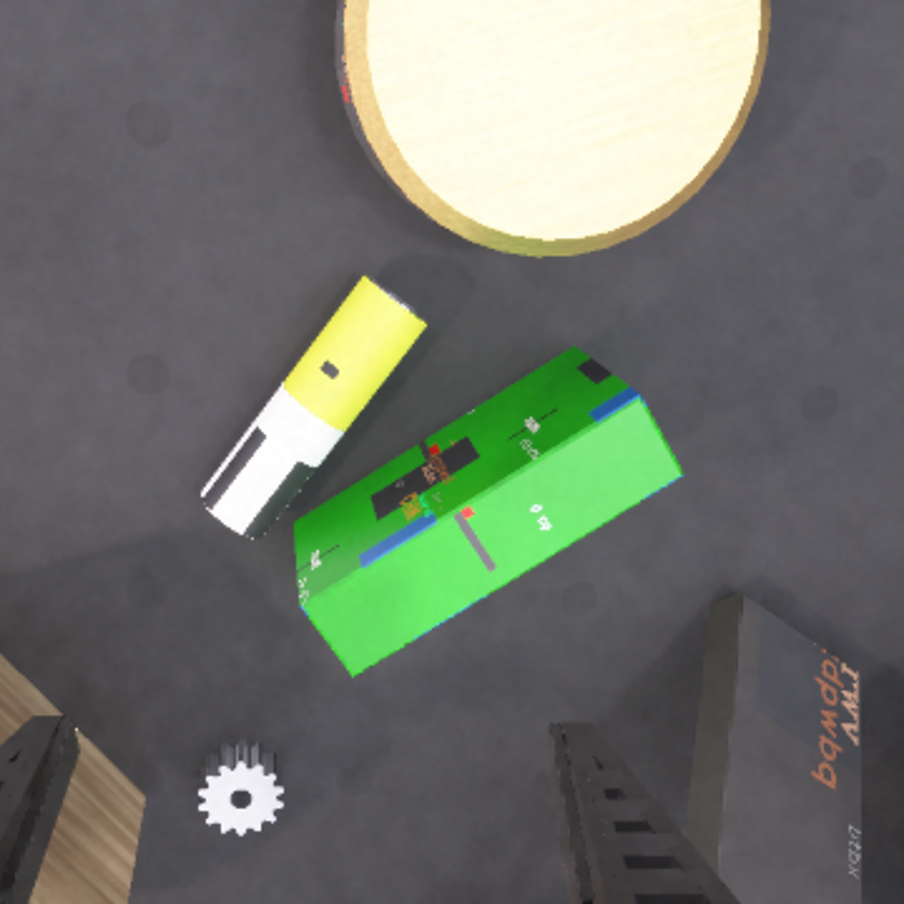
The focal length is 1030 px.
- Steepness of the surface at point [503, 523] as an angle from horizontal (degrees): 0 deg
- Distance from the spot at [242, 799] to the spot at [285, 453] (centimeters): 10.3 centimeters
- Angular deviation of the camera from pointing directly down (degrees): 21 deg
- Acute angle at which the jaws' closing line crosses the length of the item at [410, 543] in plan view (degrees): 32 deg
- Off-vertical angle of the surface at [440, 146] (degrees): 90 deg
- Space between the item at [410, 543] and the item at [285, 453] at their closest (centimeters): 0.6 centimeters
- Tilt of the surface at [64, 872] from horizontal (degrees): 90 deg
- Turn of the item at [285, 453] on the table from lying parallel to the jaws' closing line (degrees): 53 deg
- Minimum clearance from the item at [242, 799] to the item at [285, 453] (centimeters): 6.4 centimeters
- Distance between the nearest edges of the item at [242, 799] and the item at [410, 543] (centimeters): 5.1 centimeters
